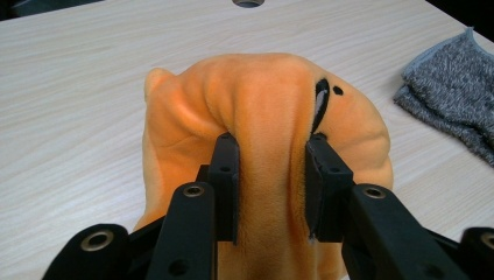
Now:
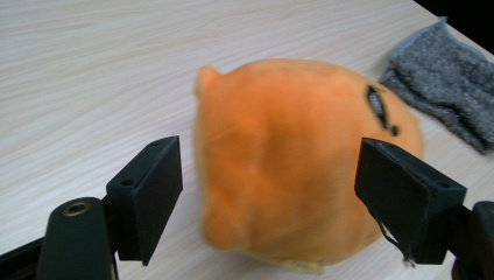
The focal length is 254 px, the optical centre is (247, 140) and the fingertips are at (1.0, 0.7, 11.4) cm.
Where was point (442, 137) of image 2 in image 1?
[461, 158]
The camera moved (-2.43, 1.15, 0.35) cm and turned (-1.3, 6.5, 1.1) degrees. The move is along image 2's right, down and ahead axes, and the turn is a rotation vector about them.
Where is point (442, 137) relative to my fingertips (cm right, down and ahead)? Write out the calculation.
In image 1: (461, 158)
Lens distortion: small
With the camera's turn undone = (461, 158) rotated by (1.3, -6.5, -1.1) degrees = (416, 147)
Shift in x = 416 - 442 = -26 px
Pixels from centre = 416 - 247 = 169 px
Depth = (focal length · move right - pixels from centre · move ahead) / shift = (254 · (-2.43) - 169 · 0.35) / (-26) = (-617.22 - 59.15) / (-26) = -676.37 / (-26) = 26.0 cm
Right of the camera ≈ 20.2 cm
Down from the camera ≈ -0.3 cm
Offset = (right, down, depth) - fingertips = (20.2, -0.3, 26.0) - (1.0, 0.7, 11.4) = (19.2, -1.0, 14.6) cm
Is that point where the fingertips would close? no
